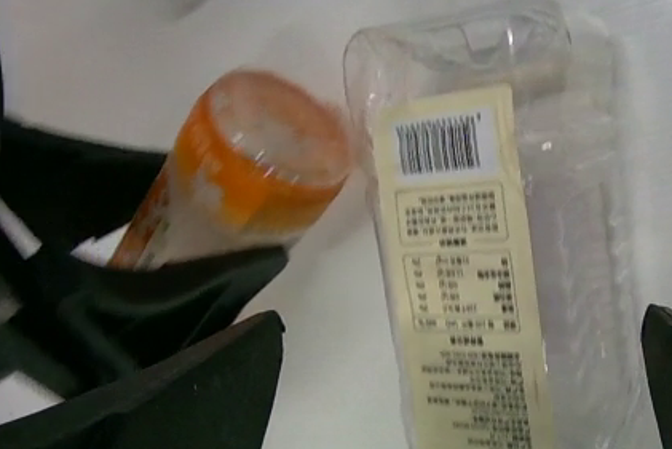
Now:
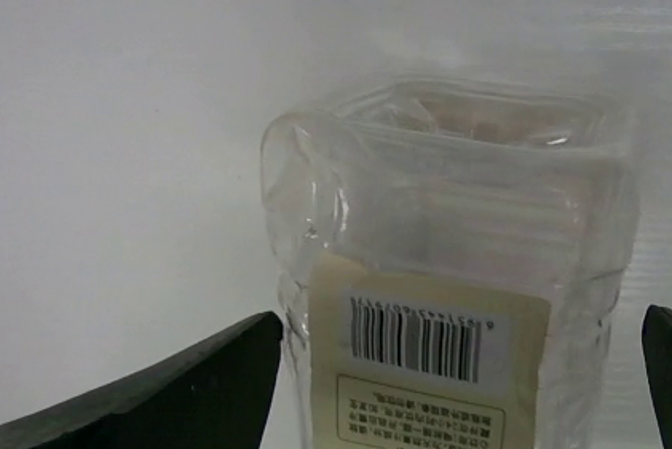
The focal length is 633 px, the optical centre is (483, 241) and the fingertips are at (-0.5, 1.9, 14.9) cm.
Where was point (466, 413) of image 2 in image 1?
[478, 192]
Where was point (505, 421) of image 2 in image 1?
[503, 190]
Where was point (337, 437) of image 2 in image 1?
[401, 244]
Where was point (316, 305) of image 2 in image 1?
[378, 142]
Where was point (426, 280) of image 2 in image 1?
[438, 100]
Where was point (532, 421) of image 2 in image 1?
[519, 182]
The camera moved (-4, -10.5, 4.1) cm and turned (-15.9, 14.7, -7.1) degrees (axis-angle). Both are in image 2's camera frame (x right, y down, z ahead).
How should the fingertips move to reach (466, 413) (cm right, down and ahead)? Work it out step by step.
In image 1: (478, 192)
Lens distortion: small
With the camera's turn undone = (478, 192) rotated by (15.9, -14.7, 7.1) degrees = (324, -10)
Shift in y = -10 - 413 = -423 px
Pixels from centre = -10 - 241 = -251 px
Depth = (focal length * move down - pixels from centre * move ahead) / shift = (633 * (-10.5) - (-251) * 4.1) / (-423) = (-6646.5 - (-1029.1)) / (-423) = -5617.4 / (-423) = 13.3 cm
Right of the camera = (x - centre x) * depth / focal length = (466 - 483) * 13.3 / 633 = -0.4 cm
Down from the camera = (y - centre y) * depth / focal length = (413 - 241) * 13.3 / 633 = 3.6 cm
From the fingertips = (right, down, depth) - fingertips = (-0.4, 3.6, 13.3) - (-0.5, 1.9, 14.9) = (0.1, 1.7, -1.6) cm
Is that point where the fingertips would close? yes
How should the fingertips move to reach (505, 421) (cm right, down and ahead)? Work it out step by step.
In image 1: (503, 190)
Lens distortion: small
With the camera's turn undone = (503, 190) rotated by (15.9, -14.7, 7.1) degrees = (352, -7)
Shift in y = -7 - 421 = -428 px
Pixels from centre = -7 - 241 = -248 px
Depth = (focal length * move down - pixels from centre * move ahead) / shift = (633 * (-10.5) - (-248) * 4.1) / (-428) = (-6646.5 - (-1016.8)) / (-428) = -5629.7 / (-428) = 13.2 cm
Right of the camera = (x - centre x) * depth / focal length = (505 - 483) * 13.2 / 633 = 0.5 cm
Down from the camera = (y - centre y) * depth / focal length = (421 - 241) * 13.2 / 633 = 3.8 cm
From the fingertips = (right, down, depth) - fingertips = (0.5, 3.8, 13.2) - (-0.5, 1.9, 14.9) = (1.0, 1.9, -1.7) cm
Is that point where the fingertips would close? maybe
